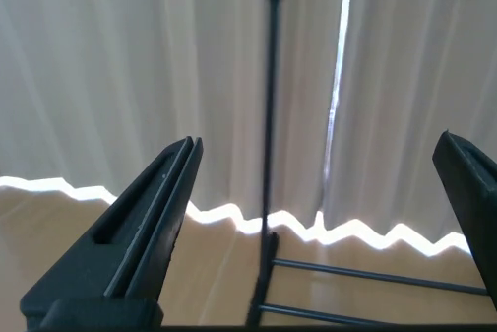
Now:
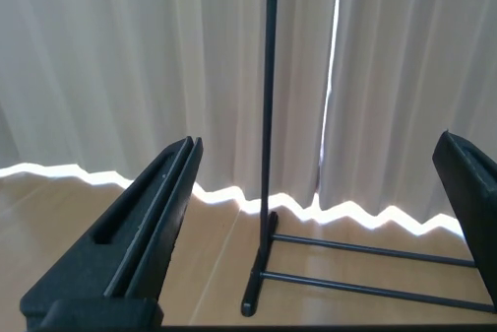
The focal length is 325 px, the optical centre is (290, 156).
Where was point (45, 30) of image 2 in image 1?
[21, 34]
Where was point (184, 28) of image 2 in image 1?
[174, 32]
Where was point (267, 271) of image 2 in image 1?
[266, 303]
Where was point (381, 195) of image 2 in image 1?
[391, 212]
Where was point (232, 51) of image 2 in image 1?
[228, 58]
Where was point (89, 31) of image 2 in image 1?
[69, 35]
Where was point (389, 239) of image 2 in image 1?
[398, 263]
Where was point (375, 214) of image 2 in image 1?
[383, 233]
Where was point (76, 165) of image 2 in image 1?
[60, 178]
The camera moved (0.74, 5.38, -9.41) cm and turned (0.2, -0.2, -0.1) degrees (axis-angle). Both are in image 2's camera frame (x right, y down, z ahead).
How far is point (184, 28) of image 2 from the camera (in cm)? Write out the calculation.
Same point in image 1: (174, 32)
Lens distortion: small
Without the rotation = (174, 32) rotated by (-0.2, 0.2, 0.1) degrees = (176, 33)
Shift in x = 176 - 184 = -8 px, too small to triangulate
Depth by eye ≈ 98.5 cm
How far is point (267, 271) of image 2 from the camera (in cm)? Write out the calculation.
Same point in image 1: (266, 303)
Lens distortion: small
Without the rotation = (266, 303) rotated by (-0.2, 0.2, 0.1) degrees = (267, 304)
Shift in y = 304 - 271 = 33 px
Pixels from centre = 304 - 156 = 148 px
Depth = (focal length * move down - pixels from centre * move ahead) / shift = (325 * 5.38 - 148 * (-9.41)) / 33 = (1748.5 - (-1392.68)) / 33 = 3141.18 / 33 = 95.2 cm
